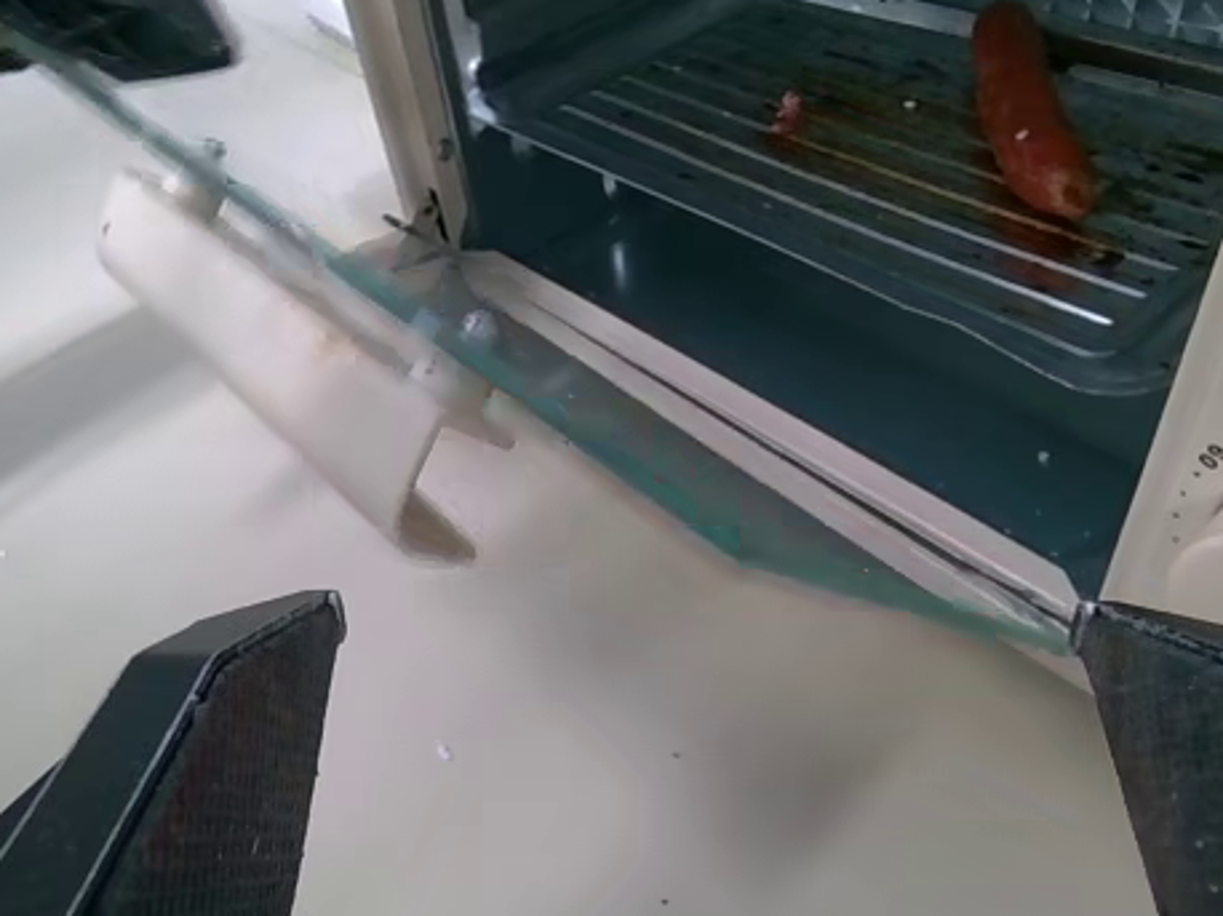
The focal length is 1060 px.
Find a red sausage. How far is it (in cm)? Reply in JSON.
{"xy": [1040, 156], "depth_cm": 27.1}
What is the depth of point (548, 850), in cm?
24.0
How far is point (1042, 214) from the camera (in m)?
0.272
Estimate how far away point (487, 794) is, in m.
0.252
